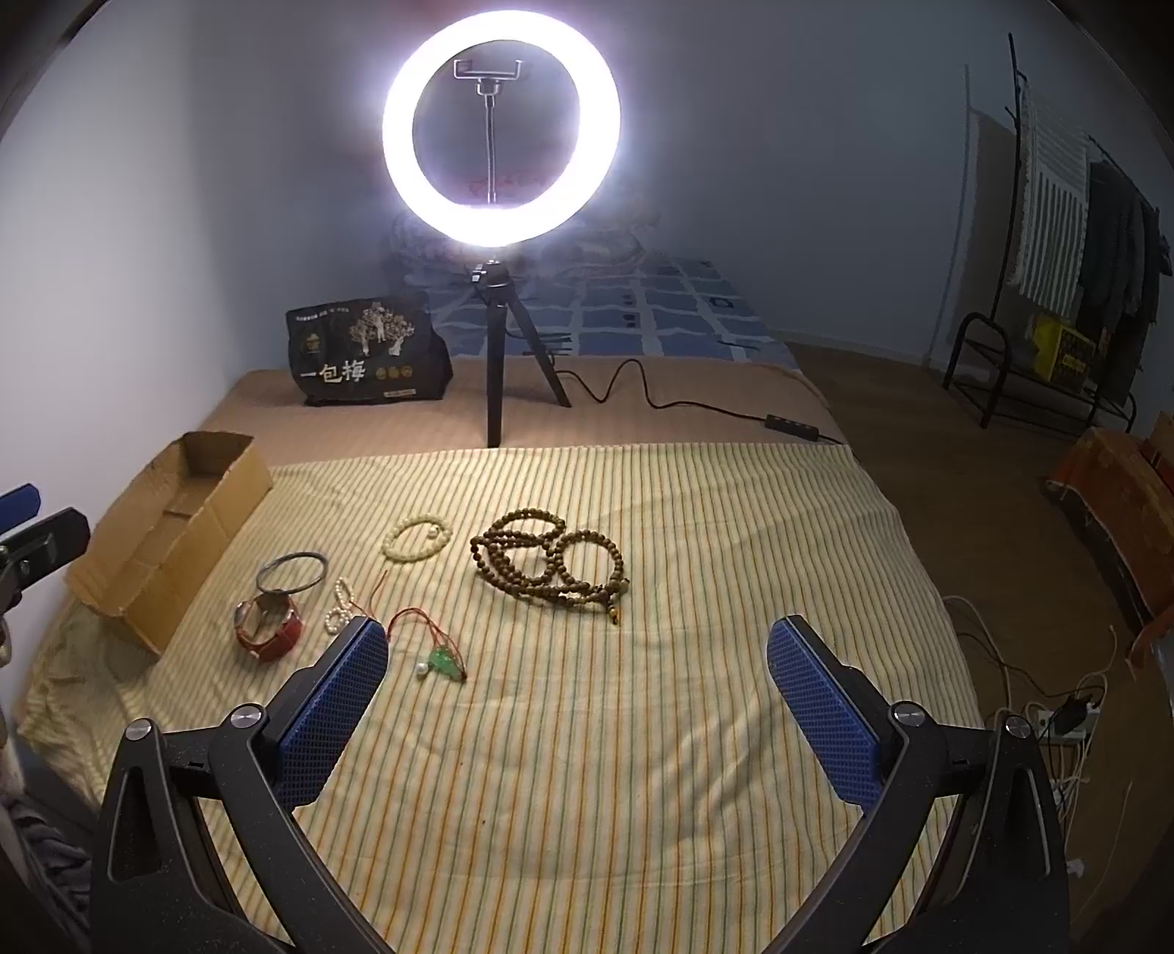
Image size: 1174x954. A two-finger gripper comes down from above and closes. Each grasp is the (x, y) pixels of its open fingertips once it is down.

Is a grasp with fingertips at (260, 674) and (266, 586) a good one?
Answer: Yes

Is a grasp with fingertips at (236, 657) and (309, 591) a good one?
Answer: Yes

